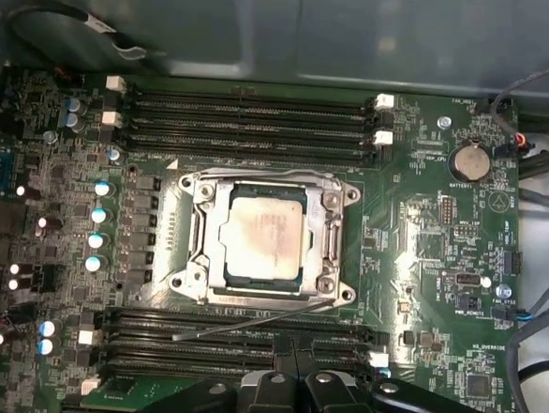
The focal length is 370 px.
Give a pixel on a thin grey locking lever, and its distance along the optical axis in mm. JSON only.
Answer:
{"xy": [253, 323], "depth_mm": 200}

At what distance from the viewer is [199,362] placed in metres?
0.197

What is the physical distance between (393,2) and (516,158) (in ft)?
0.418

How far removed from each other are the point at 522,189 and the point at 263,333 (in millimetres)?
176

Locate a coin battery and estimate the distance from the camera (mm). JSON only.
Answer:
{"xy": [470, 160], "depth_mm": 209}

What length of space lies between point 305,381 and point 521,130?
213 millimetres

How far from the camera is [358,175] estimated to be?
0.699ft

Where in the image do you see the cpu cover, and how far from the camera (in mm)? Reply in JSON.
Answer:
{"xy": [333, 236], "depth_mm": 203}

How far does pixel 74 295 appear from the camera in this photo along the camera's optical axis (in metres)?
0.201

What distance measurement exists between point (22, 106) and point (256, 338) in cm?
19.0

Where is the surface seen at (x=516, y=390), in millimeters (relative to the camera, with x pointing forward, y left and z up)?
(194, -127, -97)

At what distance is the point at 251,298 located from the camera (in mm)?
203

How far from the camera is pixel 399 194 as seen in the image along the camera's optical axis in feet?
0.696

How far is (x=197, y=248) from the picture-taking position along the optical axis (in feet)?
0.667

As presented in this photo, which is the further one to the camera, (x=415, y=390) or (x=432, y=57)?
(x=432, y=57)

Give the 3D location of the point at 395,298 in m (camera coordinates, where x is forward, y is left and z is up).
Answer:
(0.205, -0.067, -0.051)

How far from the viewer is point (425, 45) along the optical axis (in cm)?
17.5

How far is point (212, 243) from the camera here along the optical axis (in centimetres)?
20.1
